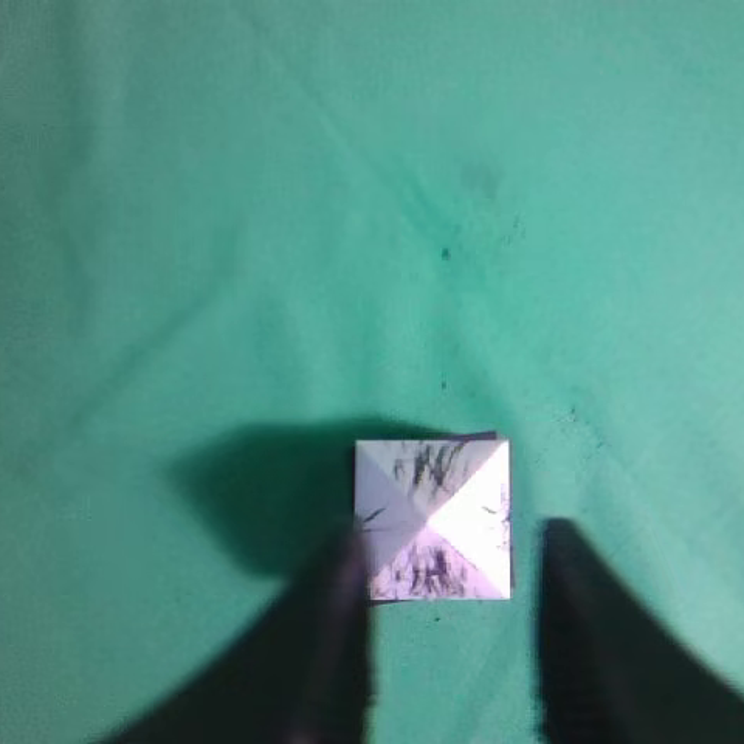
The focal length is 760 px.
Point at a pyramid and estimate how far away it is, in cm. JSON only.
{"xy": [433, 520], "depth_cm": 29.2}
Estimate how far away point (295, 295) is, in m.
0.396
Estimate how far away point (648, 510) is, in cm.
37.4
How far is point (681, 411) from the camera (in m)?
0.384
